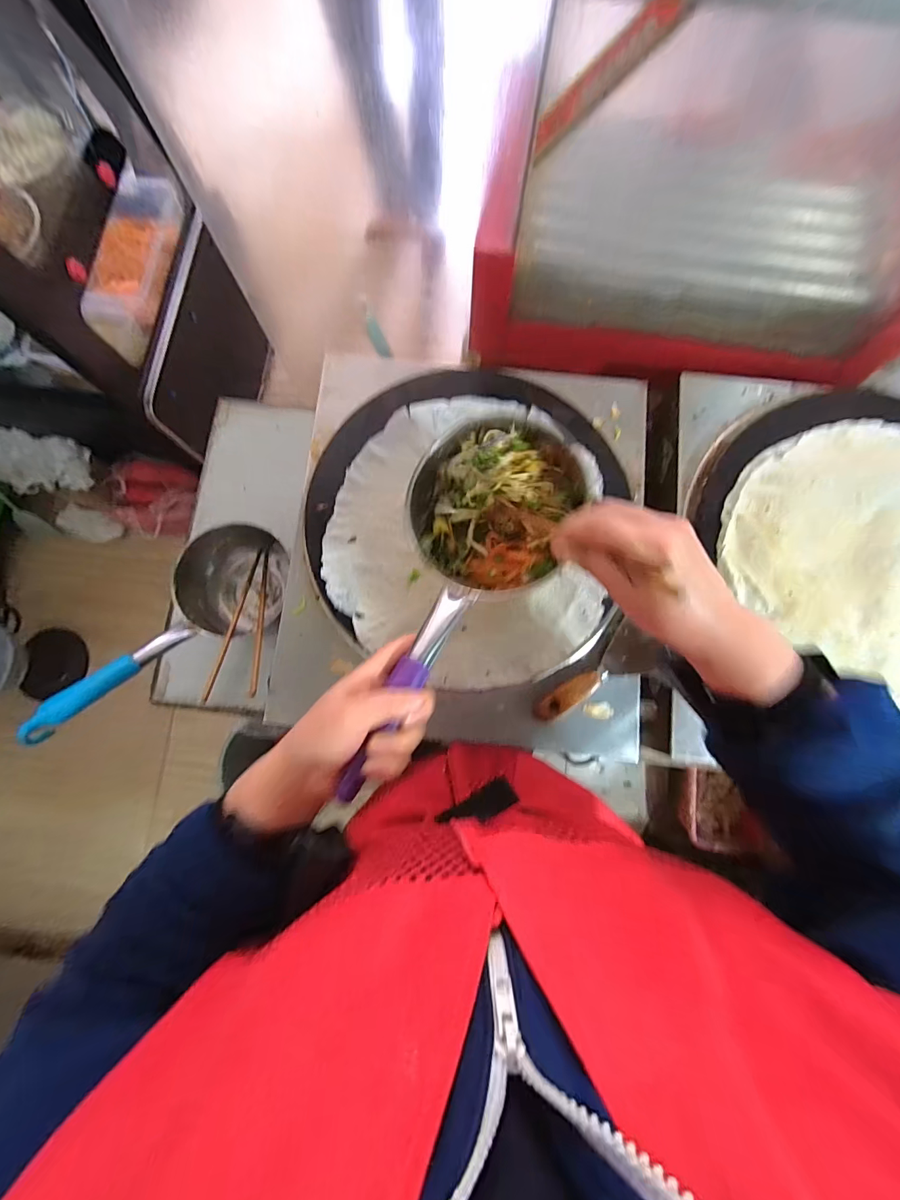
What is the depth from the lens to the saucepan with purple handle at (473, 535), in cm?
38.4
